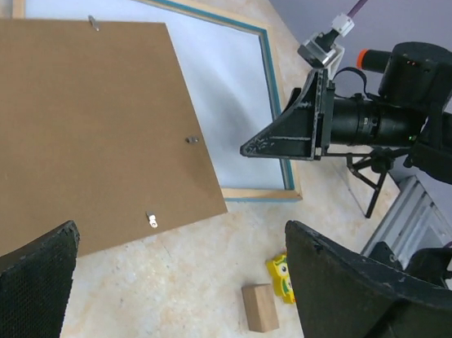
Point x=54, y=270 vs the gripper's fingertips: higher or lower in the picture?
In the picture, point x=54, y=270 appears lower than the gripper's fingertips.
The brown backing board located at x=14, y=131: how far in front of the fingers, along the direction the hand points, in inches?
Still 8.8 inches.
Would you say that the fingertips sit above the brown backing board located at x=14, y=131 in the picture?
No.
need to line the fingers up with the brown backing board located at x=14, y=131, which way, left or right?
Left, no doubt.
